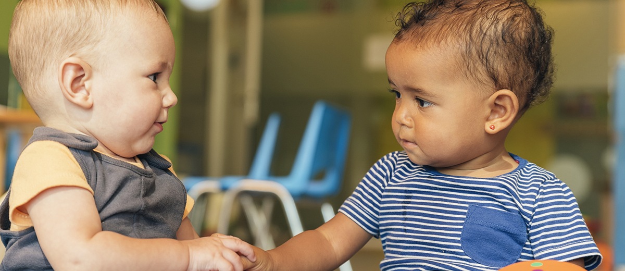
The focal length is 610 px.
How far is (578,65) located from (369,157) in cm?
160

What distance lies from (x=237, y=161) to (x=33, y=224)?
3.96 metres

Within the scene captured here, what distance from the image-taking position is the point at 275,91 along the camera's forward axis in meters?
4.65

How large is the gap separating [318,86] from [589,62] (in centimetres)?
192

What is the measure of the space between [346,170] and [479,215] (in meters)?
3.75

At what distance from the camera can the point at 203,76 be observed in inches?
171

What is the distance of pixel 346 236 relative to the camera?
973mm

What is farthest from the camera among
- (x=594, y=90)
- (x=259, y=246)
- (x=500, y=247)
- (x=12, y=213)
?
(x=594, y=90)

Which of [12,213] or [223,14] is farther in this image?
[223,14]

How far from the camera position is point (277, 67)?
4645 mm

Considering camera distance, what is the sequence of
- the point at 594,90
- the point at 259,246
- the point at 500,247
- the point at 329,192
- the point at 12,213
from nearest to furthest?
the point at 12,213 → the point at 500,247 → the point at 329,192 → the point at 259,246 → the point at 594,90

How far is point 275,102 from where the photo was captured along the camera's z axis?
4648 mm

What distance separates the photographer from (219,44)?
14.4 ft

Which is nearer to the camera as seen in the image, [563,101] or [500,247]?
[500,247]

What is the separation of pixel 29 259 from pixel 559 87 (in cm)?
416

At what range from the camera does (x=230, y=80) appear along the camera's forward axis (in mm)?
4484

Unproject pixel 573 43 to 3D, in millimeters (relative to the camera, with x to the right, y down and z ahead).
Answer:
(1823, -642, 4266)

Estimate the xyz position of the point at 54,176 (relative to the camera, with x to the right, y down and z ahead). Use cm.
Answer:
(-26, 4, 62)

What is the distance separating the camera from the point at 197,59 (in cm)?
424

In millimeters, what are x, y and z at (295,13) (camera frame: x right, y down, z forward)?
(-130, -935, 4676)

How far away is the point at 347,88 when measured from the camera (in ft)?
15.1

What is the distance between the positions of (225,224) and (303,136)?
1.86m

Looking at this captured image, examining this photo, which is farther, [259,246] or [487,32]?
[259,246]
